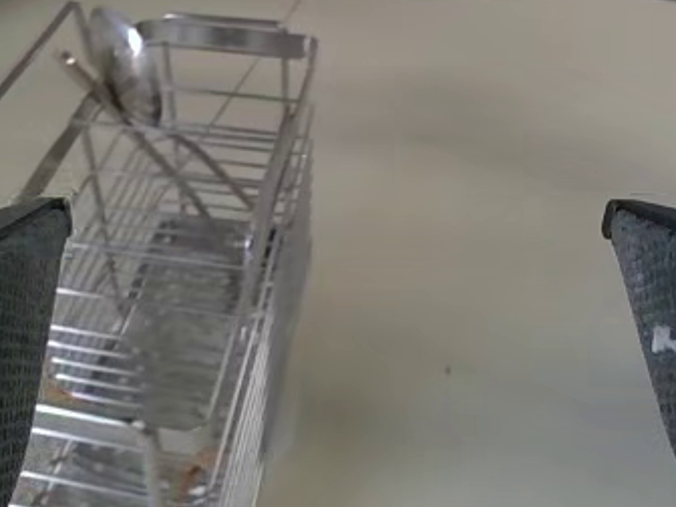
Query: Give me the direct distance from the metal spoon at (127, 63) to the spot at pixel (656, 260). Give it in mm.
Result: About 206mm
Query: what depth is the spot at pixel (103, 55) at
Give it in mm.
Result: About 261mm
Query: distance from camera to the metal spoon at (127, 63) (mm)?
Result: About 259mm
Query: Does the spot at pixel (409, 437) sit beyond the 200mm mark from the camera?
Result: Yep
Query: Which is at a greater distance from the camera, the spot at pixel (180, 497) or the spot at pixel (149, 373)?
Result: The spot at pixel (149, 373)
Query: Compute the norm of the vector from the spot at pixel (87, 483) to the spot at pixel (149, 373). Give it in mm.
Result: About 129mm
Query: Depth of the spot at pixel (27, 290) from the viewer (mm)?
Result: About 85mm
